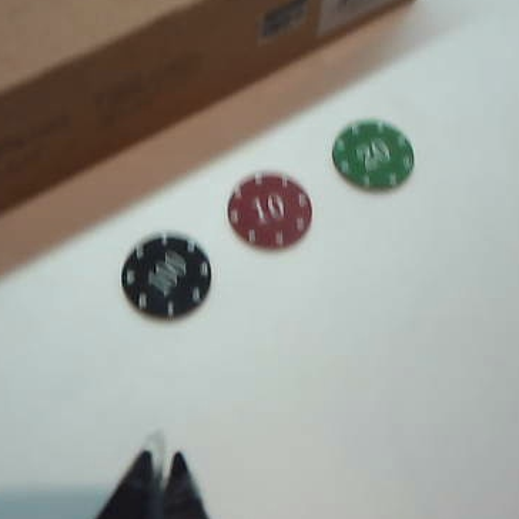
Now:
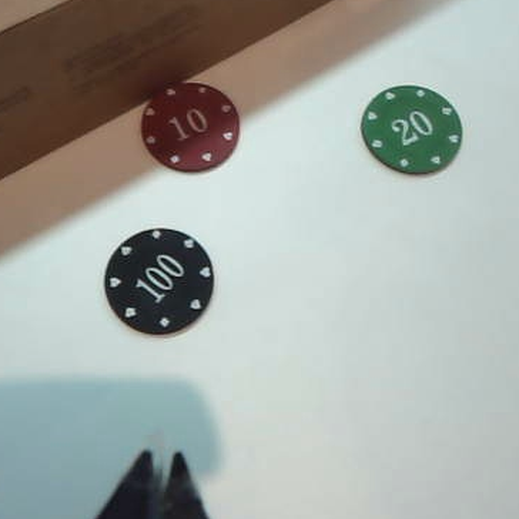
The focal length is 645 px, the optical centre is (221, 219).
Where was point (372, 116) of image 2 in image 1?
[341, 144]
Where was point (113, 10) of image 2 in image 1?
[135, 56]
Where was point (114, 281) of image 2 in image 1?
[130, 278]
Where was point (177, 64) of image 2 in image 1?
[183, 102]
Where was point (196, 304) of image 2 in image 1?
[196, 296]
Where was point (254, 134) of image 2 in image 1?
[245, 159]
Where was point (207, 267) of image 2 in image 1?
[206, 267]
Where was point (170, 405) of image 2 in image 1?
[178, 372]
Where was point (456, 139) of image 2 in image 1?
[409, 162]
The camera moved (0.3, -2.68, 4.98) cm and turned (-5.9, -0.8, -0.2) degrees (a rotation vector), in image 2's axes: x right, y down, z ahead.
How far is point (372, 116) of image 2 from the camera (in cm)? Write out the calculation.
Same point in image 1: (341, 144)
Lens distortion: small
With the camera's turn undone = (341, 144) rotated by (5.9, 0.8, 0.2) degrees = (353, 76)
Parallax in y = 76 − 116 = -40 px
Pixels from centre = 76 − 219 = -143 px
Depth = (focal length × move down − pixels from centre × move ahead) ÷ parallax = (645 × (-2.68) − (-143) × 4.98) ÷ (-40) = (-1728.6 − (-712.14)) ÷ (-40) = -1016.46 ÷ (-40) = 25.4 cm
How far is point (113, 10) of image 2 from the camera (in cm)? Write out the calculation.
Same point in image 1: (135, 56)
Lens distortion: small
With the camera's turn undone = (135, 56) rotated by (5.9, 0.8, 0.2) degrees = (142, -17)
Parallax in x = 142 − 113 = 29 px
Pixels from centre = 142 − 221 = -79 px
Depth = (focal length × move right − pixels from centre × move ahead) ÷ parallax = (645 × 0.3 − (-79) × 4.98) ÷ 29 = (193.5 − (-393.42)) ÷ 29 = 586.92 ÷ 29 = 20.2 cm
